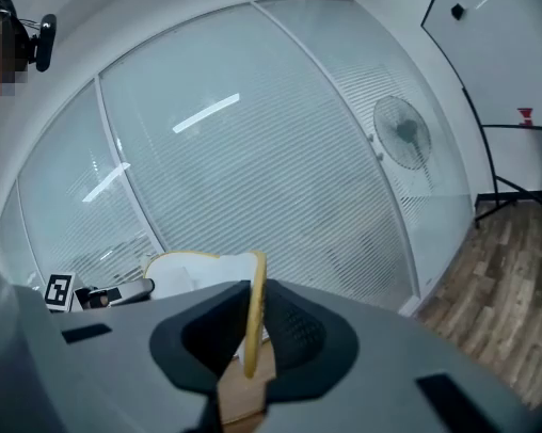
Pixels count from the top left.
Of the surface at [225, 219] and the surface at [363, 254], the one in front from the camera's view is the surface at [225, 219].
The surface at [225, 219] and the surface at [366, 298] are 0.85 meters apart.
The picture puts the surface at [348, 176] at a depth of 0.72 meters.
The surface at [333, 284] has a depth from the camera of 0.75 meters.
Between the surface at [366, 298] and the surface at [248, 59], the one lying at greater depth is the surface at [366, 298].
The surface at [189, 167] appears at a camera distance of 0.61 meters.
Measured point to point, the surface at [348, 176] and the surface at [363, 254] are 0.39 meters apart.
